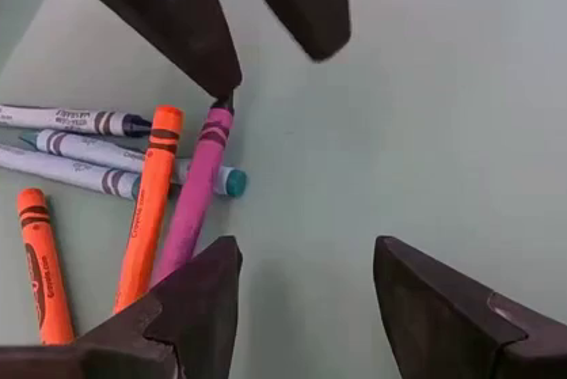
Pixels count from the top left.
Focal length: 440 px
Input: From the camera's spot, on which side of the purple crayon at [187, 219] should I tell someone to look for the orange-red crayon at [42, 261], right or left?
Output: Left.
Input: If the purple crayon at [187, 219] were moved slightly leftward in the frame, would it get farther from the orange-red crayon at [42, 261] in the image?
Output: No.
